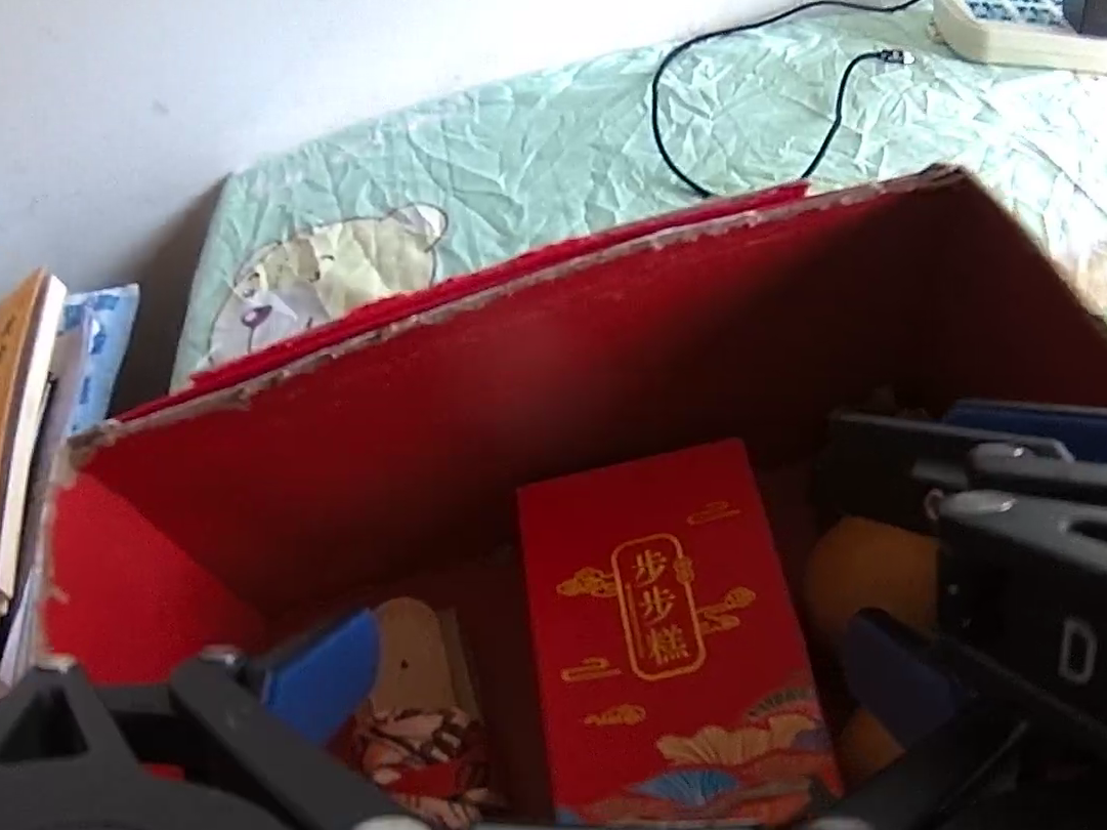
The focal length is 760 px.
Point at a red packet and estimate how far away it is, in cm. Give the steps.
Position in the image: (657, 629)
Opposite edges: (536, 678), (796, 619)
Size in the image = √((796 - 536)² + (678 - 619)²) = 267 px
Physical size ≈ 8.1 cm
Distance = focal length × physical size / size in the image = 760 × 8.1 / 267 = 23.1 cm
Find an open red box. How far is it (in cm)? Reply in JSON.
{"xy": [432, 404], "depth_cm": 22.5}
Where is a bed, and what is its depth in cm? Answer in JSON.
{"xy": [801, 107], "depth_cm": 45.8}
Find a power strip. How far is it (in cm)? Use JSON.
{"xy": [1016, 19], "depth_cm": 45.2}
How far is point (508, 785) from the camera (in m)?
0.237
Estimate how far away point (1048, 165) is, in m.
0.401
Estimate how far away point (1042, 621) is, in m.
0.059
